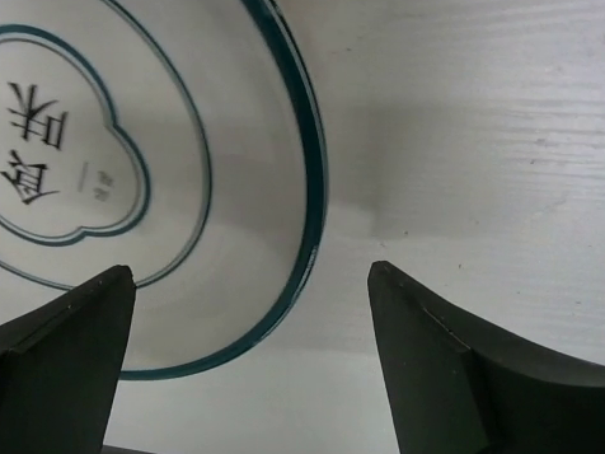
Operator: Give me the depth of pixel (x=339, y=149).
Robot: 14.7 centimetres
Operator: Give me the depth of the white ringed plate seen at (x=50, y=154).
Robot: 16.1 centimetres
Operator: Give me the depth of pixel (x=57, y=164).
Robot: 16.4 centimetres
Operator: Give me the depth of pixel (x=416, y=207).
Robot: 15.6 centimetres
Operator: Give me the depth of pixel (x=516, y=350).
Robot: 8.4 centimetres
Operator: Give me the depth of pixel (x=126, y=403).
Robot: 24.6 centimetres
